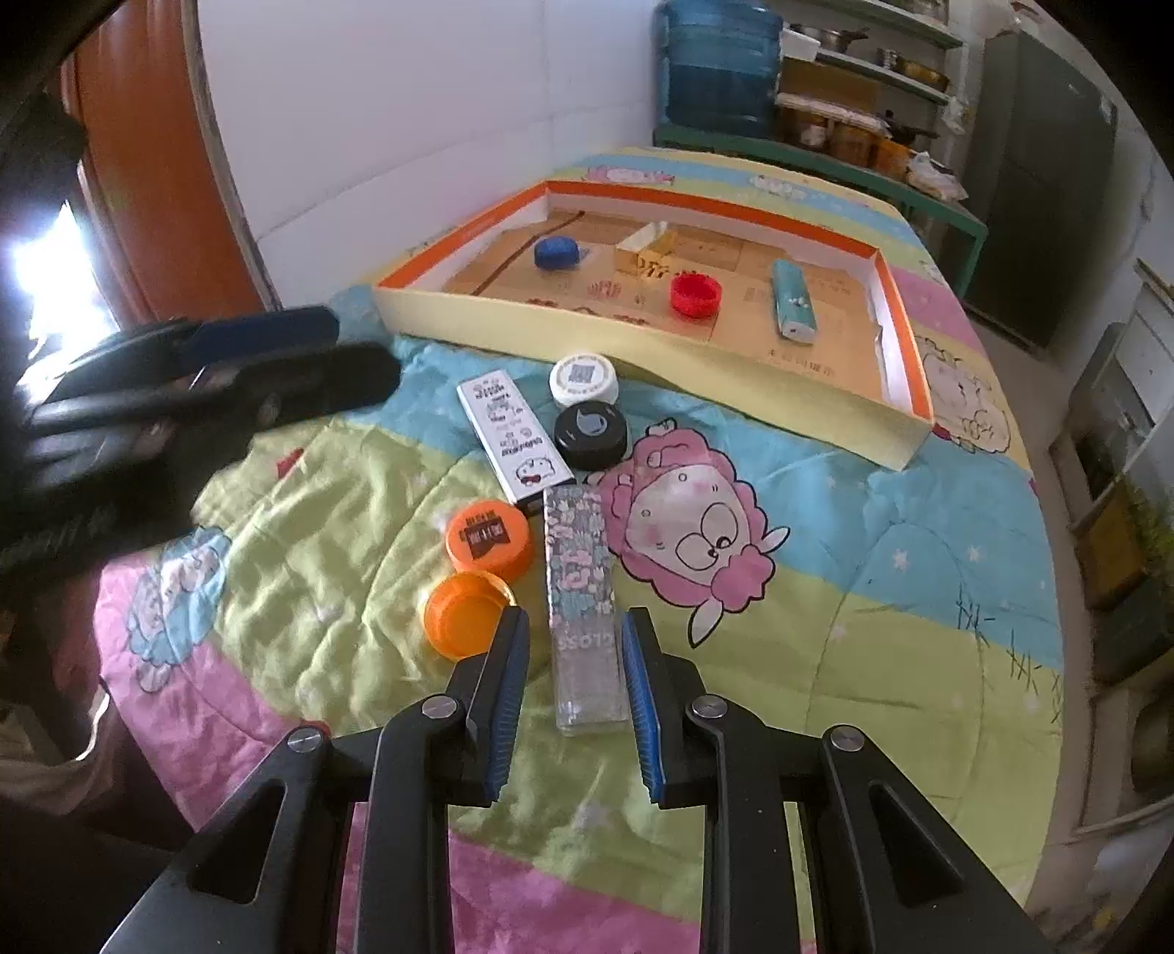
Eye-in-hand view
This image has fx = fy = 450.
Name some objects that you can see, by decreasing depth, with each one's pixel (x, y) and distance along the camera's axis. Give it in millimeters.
1. blue bottle cap: [550, 252], 267 mm
2. red bottle cap: [695, 296], 247 mm
3. teal rectangular box: [795, 318], 221 mm
4. white bottle cap: [576, 379], 194 mm
5. black bottle cap: [589, 435], 177 mm
6. white rectangular box: [526, 462], 171 mm
7. orange bottle cap: [493, 537], 151 mm
8. orange bottle cap: [461, 615], 139 mm

